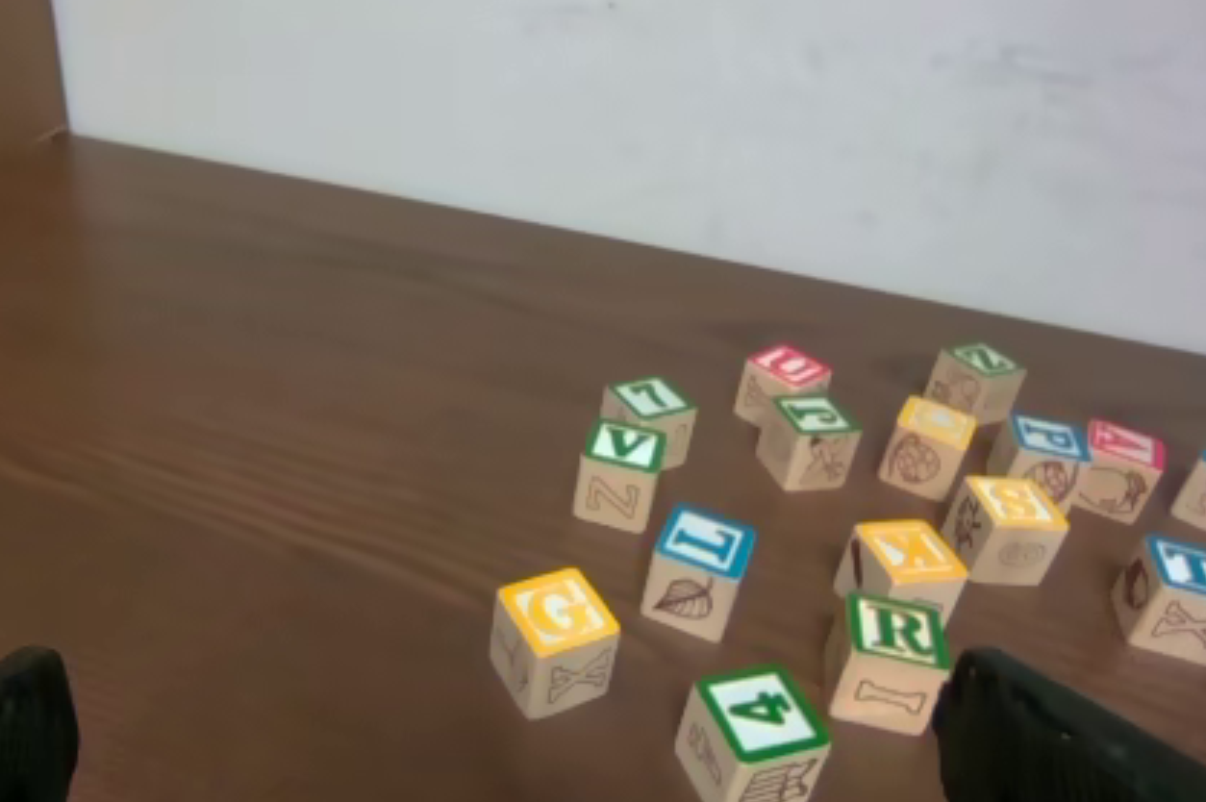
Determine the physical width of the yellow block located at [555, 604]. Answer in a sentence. The true width of the yellow block located at [555, 604] is 28 mm.
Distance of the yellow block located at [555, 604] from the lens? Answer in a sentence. The photo places the yellow block located at [555, 604] at a depth of 296 mm.
